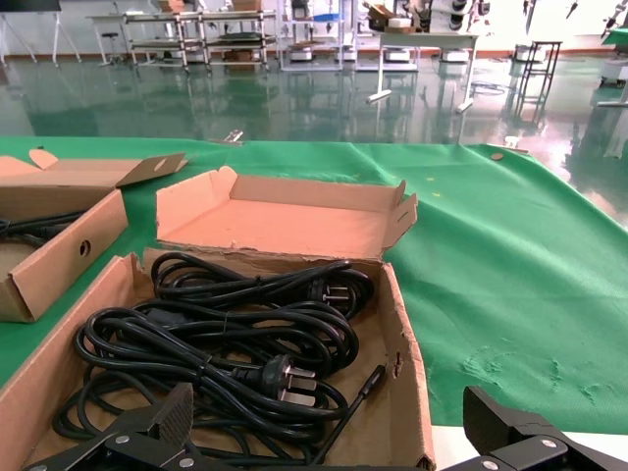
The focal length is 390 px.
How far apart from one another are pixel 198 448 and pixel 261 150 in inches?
21.06

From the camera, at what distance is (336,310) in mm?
296

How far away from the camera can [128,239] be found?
1.506 ft

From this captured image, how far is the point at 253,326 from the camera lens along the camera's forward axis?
30.5 cm

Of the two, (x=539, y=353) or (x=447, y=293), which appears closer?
(x=539, y=353)

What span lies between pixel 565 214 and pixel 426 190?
177 mm

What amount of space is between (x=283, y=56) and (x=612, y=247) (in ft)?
14.467

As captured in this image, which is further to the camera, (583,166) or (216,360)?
(583,166)

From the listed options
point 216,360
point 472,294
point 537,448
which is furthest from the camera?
point 472,294

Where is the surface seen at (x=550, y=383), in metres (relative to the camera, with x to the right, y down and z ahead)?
(0.174, 0.108, 0.281)

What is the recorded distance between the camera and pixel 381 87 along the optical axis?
3.592m

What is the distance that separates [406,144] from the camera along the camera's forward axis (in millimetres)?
711

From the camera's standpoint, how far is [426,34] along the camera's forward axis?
2.570 metres

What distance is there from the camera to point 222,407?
25.8 cm

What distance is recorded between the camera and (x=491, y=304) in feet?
1.161

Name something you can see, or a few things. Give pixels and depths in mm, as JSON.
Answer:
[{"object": "tall-flap box", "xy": [404, 388], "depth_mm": 242}]

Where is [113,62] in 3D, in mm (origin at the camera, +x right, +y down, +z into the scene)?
(-2573, -2224, 4829)

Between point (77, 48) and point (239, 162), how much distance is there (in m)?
5.586
